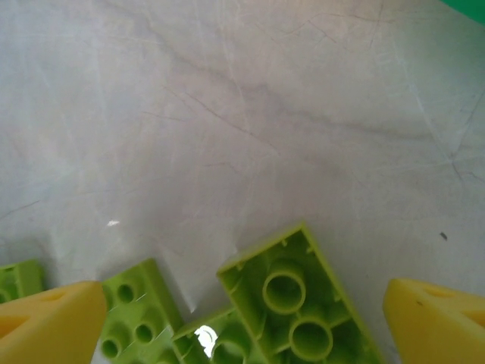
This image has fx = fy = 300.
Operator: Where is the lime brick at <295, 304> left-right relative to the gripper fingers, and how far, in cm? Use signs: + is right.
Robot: +1.6
